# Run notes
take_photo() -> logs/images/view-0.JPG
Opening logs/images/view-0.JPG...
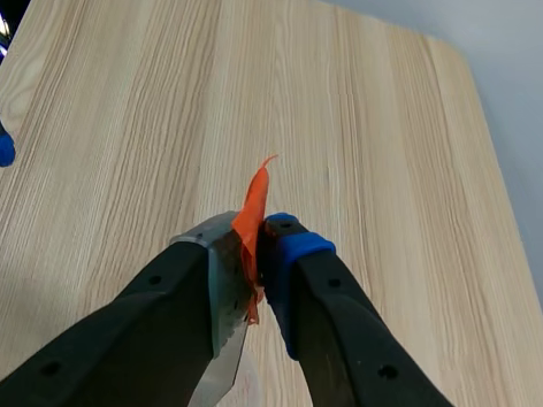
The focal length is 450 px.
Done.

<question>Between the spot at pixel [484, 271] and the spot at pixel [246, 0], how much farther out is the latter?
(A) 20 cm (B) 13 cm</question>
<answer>B</answer>
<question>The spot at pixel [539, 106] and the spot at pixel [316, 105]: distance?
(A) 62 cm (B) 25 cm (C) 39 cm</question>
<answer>C</answer>
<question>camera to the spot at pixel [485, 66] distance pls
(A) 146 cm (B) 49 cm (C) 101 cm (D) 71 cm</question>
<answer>D</answer>
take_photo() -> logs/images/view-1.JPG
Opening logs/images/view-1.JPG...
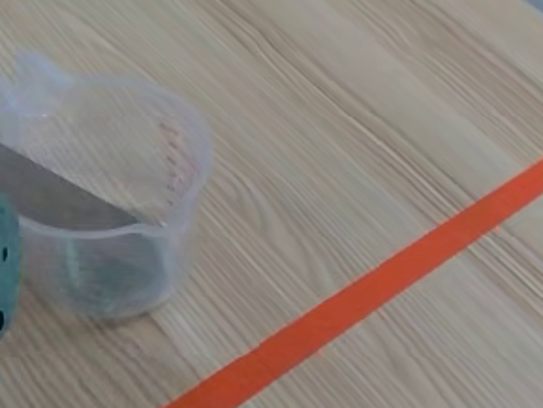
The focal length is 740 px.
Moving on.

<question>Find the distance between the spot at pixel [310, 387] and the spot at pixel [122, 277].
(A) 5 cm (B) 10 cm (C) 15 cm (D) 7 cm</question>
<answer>B</answer>
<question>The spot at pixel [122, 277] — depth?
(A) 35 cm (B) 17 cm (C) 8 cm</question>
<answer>A</answer>
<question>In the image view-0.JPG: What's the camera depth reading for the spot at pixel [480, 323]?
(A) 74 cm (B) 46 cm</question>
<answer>B</answer>
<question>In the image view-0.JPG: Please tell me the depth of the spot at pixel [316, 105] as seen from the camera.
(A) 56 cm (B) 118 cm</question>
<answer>A</answer>
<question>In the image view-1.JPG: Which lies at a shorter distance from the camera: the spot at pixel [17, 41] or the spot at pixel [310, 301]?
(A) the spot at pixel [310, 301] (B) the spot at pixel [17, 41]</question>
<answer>A</answer>
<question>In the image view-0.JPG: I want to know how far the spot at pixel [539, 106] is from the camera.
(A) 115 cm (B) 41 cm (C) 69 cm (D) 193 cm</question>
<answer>C</answer>
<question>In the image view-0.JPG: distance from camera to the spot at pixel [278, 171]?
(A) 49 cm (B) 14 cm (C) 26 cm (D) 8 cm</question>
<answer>A</answer>
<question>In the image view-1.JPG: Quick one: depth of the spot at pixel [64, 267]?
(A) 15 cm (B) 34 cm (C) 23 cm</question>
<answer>B</answer>
